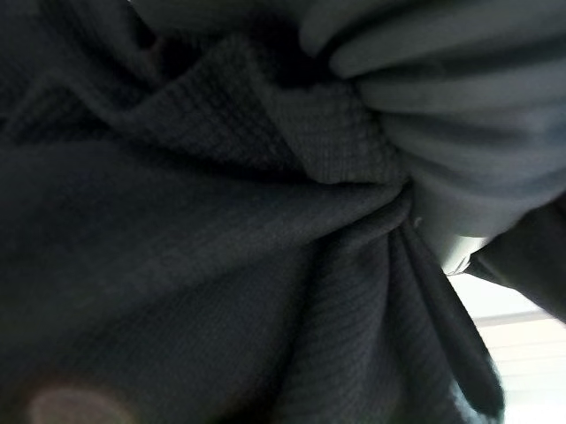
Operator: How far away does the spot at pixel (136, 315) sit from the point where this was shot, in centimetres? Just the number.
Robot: 5.3
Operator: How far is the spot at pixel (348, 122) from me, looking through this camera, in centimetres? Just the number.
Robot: 5.6
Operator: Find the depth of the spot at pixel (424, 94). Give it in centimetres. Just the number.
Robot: 8.6
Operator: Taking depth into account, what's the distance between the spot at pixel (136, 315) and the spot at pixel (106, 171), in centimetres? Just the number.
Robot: 3.4
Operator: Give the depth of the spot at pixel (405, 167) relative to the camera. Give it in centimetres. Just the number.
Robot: 6.5
